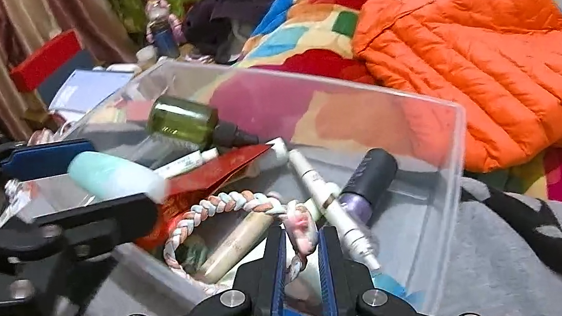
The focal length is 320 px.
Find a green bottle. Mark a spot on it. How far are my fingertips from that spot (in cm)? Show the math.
Where the fingertips would meet: at (299, 247), depth ≈ 12.9 cm
Green bottle: at (174, 116), depth ≈ 24.7 cm
Forward = object depth − fingertip depth = 24.7 − 12.9 = 11.8 cm
Right of the fingertips ≈ -10.2 cm
Down from the fingertips ≈ -7.2 cm
Distance = √(forward² + right² + down²) = √(11.8² + (-10.2)² + (-7.2)²) = 17.2 cm
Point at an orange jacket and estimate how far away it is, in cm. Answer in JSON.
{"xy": [529, 86], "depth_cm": 31.9}
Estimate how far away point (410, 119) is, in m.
0.194
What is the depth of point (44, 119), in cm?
80.4
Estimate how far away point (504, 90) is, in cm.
34.0
